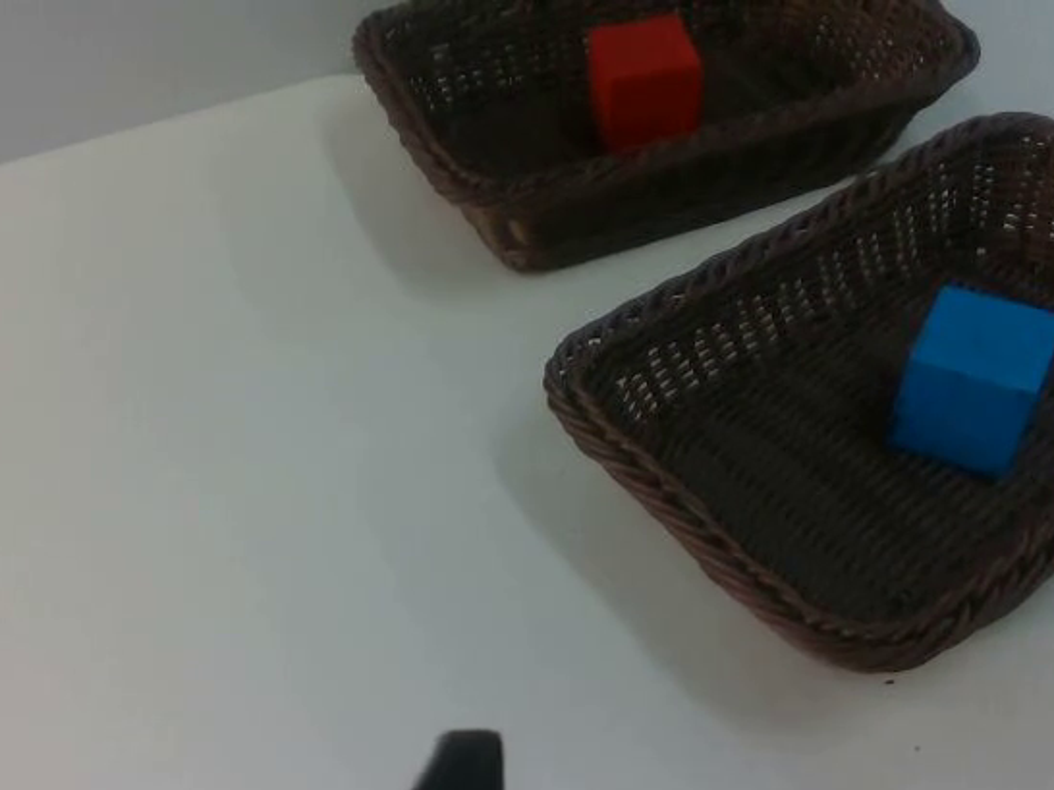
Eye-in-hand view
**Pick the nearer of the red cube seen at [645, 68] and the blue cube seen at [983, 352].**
The blue cube sits closer.

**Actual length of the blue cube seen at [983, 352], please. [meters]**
close to 0.069 m

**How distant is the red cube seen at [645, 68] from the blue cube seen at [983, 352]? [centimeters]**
Close to 24.0 cm.

